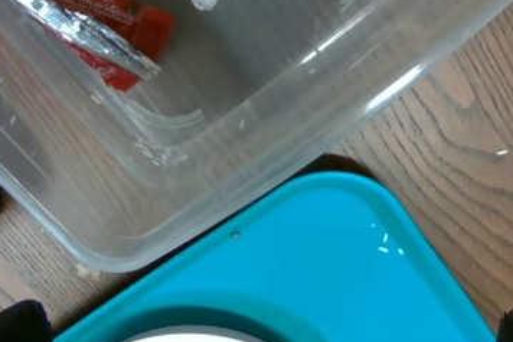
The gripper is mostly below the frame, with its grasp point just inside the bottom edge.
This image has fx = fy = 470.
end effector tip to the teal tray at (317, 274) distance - 7.8 inches
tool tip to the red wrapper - 6.7 inches
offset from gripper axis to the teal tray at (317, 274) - right: 1.0 inches; down: 4.6 inches
